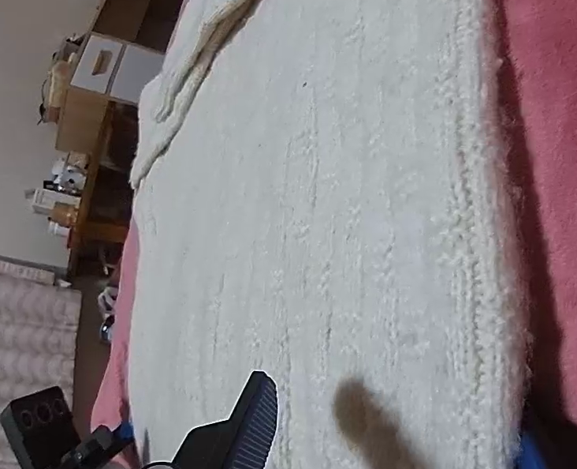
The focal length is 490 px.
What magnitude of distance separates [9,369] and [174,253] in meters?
1.599

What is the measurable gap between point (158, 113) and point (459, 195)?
1.256 ft

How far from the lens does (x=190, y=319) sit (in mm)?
284

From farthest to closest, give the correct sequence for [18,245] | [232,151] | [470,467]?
[18,245], [232,151], [470,467]

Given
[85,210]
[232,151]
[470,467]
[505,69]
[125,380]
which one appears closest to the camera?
[470,467]

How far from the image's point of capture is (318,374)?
0.456ft

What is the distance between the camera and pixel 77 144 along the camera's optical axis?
6.421ft

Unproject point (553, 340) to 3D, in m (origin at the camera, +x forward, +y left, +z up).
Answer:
(0.089, -0.055, -0.022)

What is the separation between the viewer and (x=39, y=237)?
74.79 inches

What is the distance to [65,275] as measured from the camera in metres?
1.900

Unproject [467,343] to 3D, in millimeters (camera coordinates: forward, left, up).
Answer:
(92, -36, -22)

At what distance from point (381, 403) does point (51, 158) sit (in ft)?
7.381

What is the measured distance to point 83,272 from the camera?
185.8 centimetres

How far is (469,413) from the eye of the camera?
0.283 ft

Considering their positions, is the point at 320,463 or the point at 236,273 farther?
the point at 236,273

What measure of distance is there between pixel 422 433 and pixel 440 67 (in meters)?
0.096

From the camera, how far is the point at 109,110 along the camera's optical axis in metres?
1.705

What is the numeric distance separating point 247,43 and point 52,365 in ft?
5.603

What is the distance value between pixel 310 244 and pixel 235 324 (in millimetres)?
76

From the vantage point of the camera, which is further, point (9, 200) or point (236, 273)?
point (9, 200)

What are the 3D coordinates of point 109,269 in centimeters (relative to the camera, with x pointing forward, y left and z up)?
(180.7, 70.5, -12.6)

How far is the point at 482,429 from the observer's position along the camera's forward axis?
82 mm

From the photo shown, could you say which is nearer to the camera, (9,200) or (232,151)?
(232,151)
